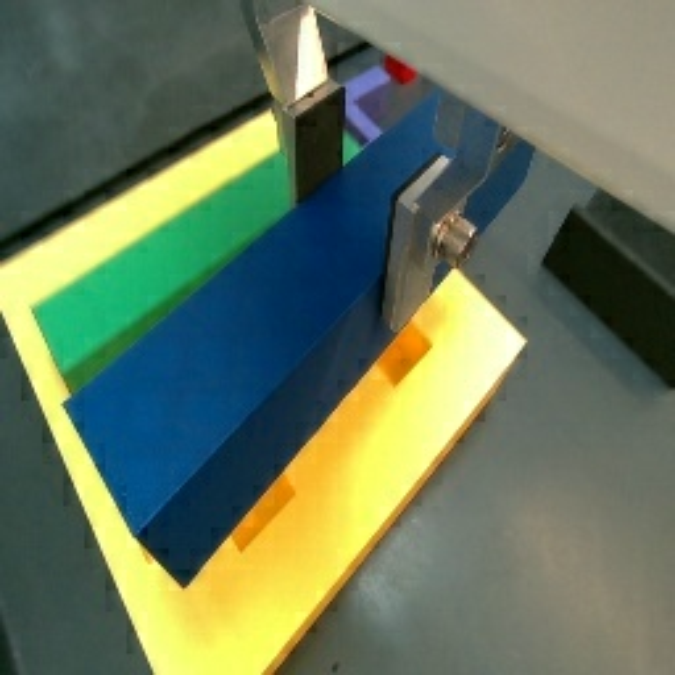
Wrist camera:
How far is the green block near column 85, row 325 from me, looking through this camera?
about 20.1 cm
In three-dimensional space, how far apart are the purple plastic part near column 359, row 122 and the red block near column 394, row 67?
about 13.5 cm
